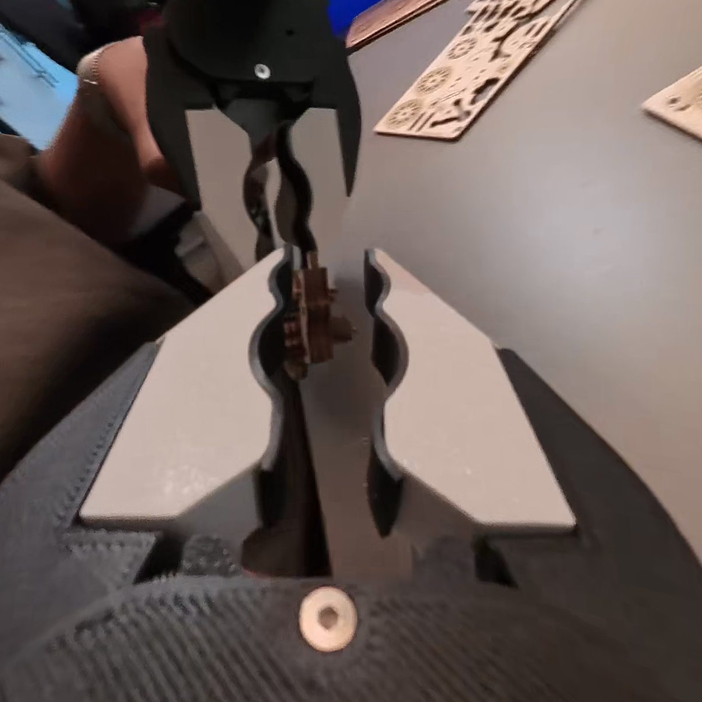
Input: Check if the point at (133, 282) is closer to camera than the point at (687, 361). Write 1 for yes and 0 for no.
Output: 0
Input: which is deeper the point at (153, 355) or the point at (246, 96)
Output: The point at (246, 96)
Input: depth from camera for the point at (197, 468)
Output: Around 72 mm
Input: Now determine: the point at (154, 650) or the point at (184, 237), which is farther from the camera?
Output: The point at (184, 237)
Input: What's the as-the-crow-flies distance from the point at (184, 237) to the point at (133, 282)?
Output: Around 144 mm
